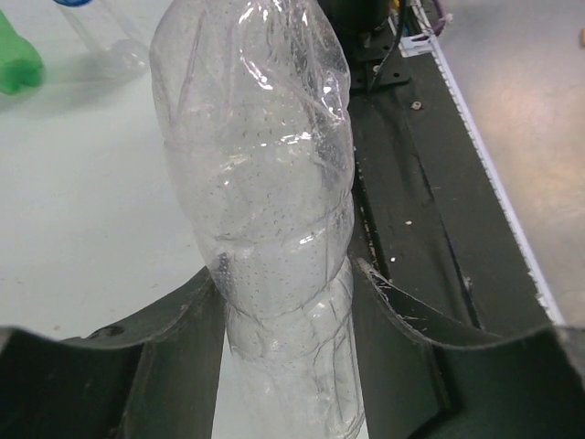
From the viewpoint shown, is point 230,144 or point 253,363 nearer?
point 230,144

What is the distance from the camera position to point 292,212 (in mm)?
99

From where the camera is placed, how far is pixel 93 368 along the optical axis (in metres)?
0.05

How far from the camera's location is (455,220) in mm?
316

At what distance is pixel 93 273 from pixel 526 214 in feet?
1.28

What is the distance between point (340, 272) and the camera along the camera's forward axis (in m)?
0.12

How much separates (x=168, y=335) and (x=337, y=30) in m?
0.41

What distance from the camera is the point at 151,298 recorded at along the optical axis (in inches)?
11.89

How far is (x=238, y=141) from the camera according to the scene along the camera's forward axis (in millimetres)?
93

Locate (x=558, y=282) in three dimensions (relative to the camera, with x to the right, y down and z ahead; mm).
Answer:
(219, 50, 294)

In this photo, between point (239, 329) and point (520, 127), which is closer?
point (239, 329)

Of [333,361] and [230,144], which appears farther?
[333,361]

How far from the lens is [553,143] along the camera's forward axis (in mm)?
347

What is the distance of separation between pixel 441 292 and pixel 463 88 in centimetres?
22.3

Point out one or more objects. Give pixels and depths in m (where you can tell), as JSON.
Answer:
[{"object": "clear unlabelled bottle", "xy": [265, 183]}, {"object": "green bottle", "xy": [16, 64], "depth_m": 0.368}]

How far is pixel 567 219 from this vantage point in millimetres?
315

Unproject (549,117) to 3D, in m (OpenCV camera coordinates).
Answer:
(0.258, -0.106, 0.359)
